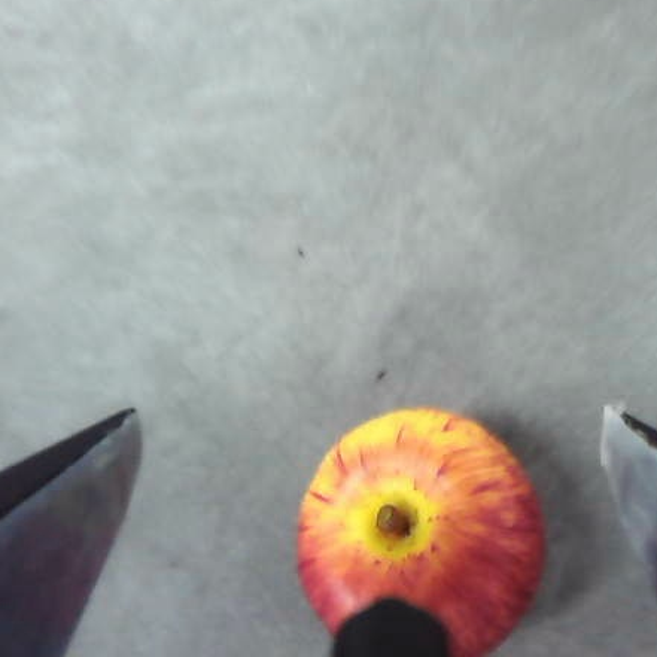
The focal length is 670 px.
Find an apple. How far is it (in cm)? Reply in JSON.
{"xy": [420, 514], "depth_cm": 17.7}
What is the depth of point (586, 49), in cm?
31.1
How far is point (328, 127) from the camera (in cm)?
32.7
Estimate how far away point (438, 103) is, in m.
0.318
